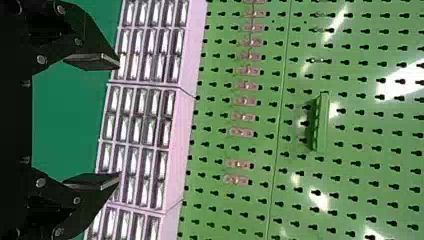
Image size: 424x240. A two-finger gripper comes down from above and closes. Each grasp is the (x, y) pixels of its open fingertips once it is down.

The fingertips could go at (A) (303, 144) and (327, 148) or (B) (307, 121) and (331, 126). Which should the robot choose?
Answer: B

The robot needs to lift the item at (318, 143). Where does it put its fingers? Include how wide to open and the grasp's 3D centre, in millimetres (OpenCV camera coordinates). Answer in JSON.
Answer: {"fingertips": [[310, 121], [329, 123]], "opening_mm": 49, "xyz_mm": [302, 1, 608]}

